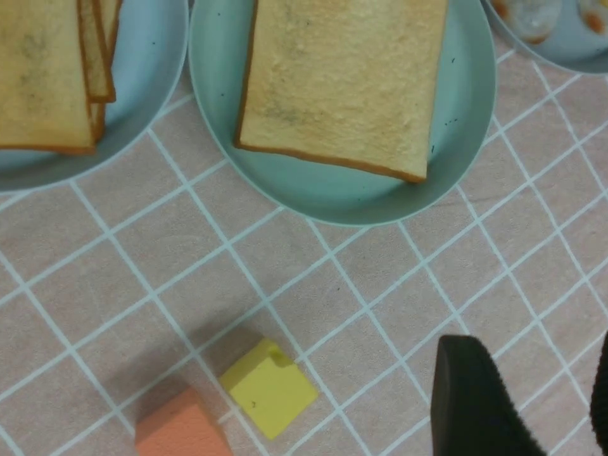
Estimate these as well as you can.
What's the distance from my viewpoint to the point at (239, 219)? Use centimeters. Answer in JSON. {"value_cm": 32.8}
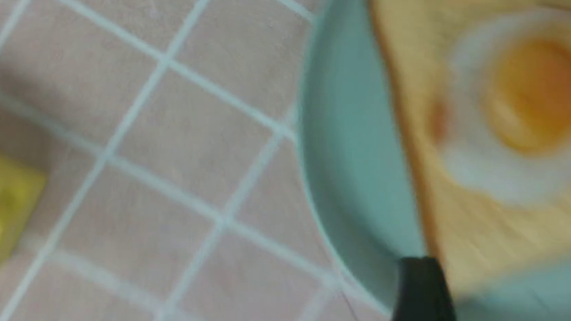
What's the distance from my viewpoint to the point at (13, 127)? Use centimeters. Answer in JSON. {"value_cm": 22.2}
